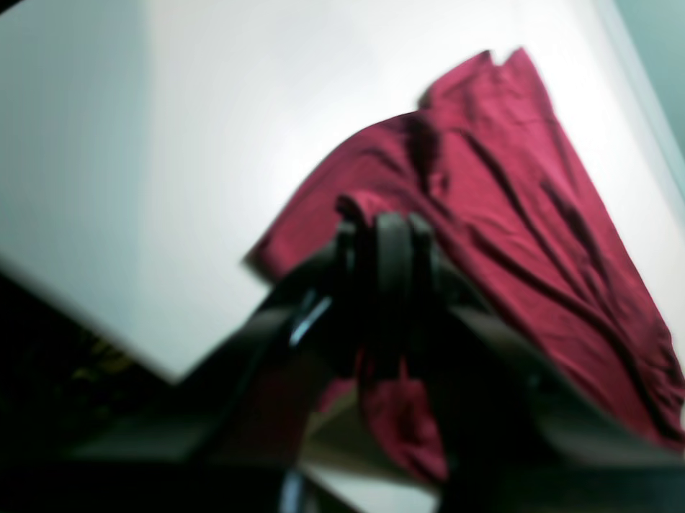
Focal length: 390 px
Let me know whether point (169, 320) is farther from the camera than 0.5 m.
no
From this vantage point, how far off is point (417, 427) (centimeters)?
Point (417, 427) is at a depth of 30.9 cm.
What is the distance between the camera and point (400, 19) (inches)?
Along the camera's viewing axis, point (400, 19) is 14.8 in out.
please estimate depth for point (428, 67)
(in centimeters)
In this image, the depth of point (428, 67) is roughly 38.6 cm.
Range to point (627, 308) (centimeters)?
The estimated depth of point (627, 308) from the camera is 53.2 cm.
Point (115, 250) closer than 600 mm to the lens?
yes
